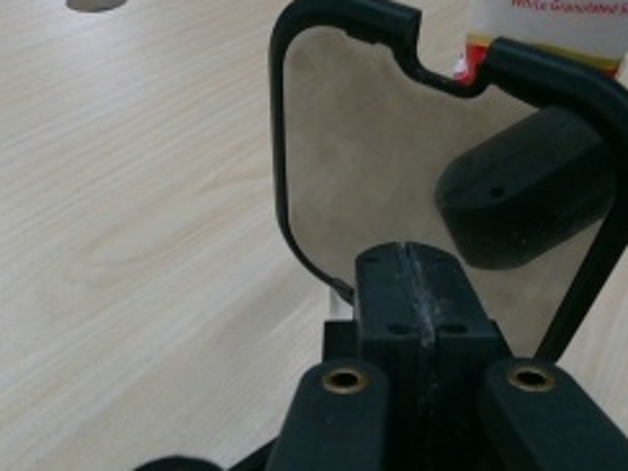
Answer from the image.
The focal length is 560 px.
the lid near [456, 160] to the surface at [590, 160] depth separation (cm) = 2.1
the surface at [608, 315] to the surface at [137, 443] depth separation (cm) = 3.9
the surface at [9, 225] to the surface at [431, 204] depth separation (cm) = 15.7
